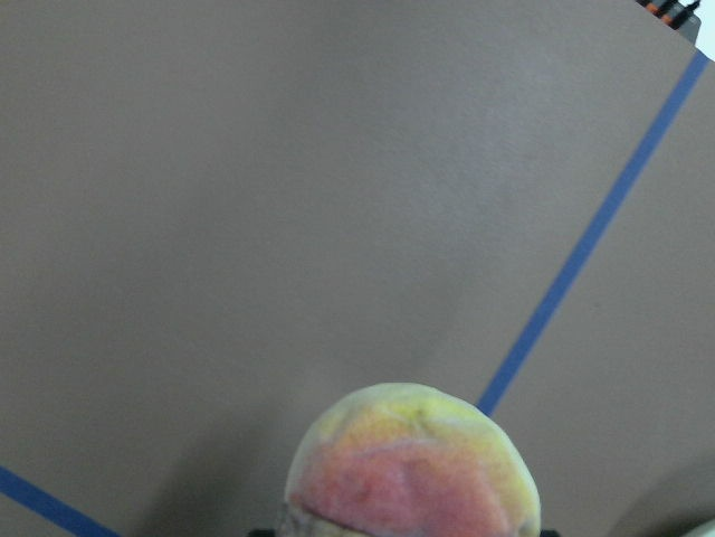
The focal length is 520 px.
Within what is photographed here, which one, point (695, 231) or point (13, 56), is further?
point (695, 231)

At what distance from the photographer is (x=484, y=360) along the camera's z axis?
28.3 cm

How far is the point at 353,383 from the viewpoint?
0.880ft

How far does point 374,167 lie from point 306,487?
173mm

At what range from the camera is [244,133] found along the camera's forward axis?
27.0 centimetres

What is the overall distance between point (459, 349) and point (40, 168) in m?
0.23

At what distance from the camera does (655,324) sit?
0.997 feet

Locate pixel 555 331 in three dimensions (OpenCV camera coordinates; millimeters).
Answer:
(112, 37, 292)

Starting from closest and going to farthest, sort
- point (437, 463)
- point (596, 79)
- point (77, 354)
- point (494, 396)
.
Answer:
point (437, 463) → point (77, 354) → point (494, 396) → point (596, 79)

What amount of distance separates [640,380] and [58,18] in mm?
372

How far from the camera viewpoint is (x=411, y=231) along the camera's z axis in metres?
0.28

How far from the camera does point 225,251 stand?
263mm

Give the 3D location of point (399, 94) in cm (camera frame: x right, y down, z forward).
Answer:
(2.3, -9.6, 28.7)

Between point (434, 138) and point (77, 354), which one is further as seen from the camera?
point (434, 138)

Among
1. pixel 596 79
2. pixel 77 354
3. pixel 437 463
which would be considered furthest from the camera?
pixel 596 79

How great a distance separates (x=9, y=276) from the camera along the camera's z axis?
24.4 centimetres

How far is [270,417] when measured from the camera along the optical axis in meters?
0.26

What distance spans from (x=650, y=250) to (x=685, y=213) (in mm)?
34

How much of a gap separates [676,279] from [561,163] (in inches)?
3.91

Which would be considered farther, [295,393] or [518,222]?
[518,222]

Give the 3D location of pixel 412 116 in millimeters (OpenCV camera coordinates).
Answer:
(31, -83, 288)

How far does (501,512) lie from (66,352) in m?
0.21

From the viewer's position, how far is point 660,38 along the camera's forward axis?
0.32m
